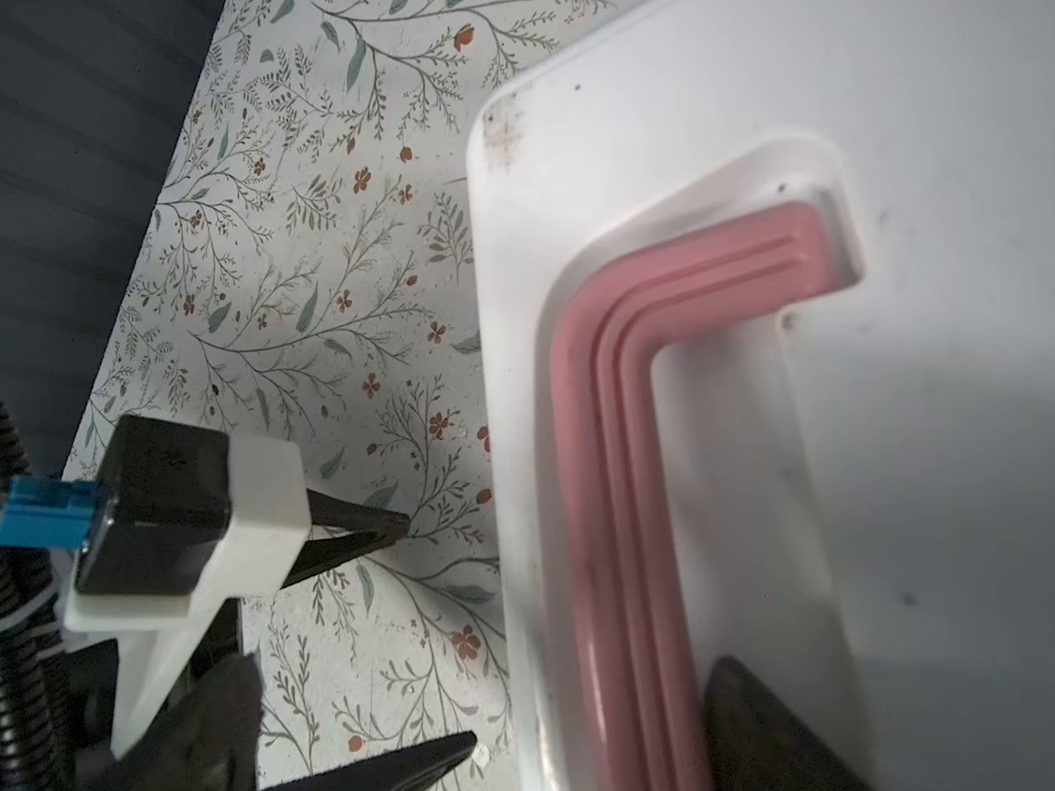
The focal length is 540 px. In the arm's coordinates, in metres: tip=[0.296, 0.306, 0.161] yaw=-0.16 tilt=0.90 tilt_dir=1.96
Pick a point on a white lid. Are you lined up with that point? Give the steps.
White lid: pixel (1030, 328)
Going straight down, the gripper lands at: (529, 665)
Gap right in the image ≈ 0.085 m
Gap up in the image ≈ 0.050 m
Image right, in the arm's axes = (cos(yaw), sin(yaw)) = (cos(-0.16), sin(-0.16)) = (0.987, -0.159)
Image up, in the arm's axes = (-sin(yaw), cos(yaw)) = (0.159, 0.987)
Move = gap right × image right + gap up × image up = 0.085 × (0.987, -0.159) + 0.050 × (0.159, 0.987) = (0.092, 0.036) m
New position = tip + move = (0.296, 0.306) + (0.092, 0.036) = (0.388, 0.342) m
Length of the move = √(0.092² + 0.036²) = 0.099 m
Lined up (within 0.02 m)? 0.099 ≥ 0.02, so no
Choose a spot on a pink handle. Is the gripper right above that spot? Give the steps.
Pink handle: pixel (605, 411)
Going straight down, the gripper lands at: (529, 665)
Gap right in the image ≈ 0.021 m
Gap up in the image ≈ 0.046 m
Image right, in the arm's axes = (cos(yaw), sin(yaw)) = (cos(-0.16), sin(-0.16)) = (0.987, -0.159)
Image up, in the arm's axes = (-sin(yaw), cos(yaw)) = (0.159, 0.987)
Move = gap right × image right + gap up × image up = 0.021 × (0.987, -0.159) + 0.046 × (0.159, 0.987) = (0.028, 0.042) m
New position = tip + move = (0.296, 0.306) + (0.028, 0.042) = (0.324, 0.348) m
Length of the move = √(0.028² + 0.042²) = 0.050 m
Lined up (within 0.02 m)? 0.050 ≥ 0.02, so no
